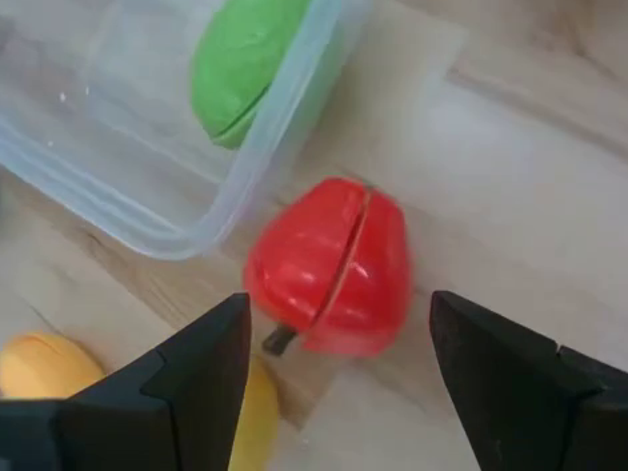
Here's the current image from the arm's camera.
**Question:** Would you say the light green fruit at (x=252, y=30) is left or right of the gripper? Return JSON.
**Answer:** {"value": "left"}

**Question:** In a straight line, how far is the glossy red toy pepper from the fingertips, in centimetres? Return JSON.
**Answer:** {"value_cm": 2.5}

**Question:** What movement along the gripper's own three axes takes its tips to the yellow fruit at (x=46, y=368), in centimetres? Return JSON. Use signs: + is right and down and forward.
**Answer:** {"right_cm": -12.8, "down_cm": 7.2, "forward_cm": 6.7}

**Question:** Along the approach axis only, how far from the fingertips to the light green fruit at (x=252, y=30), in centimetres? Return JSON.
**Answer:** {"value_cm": 6.7}

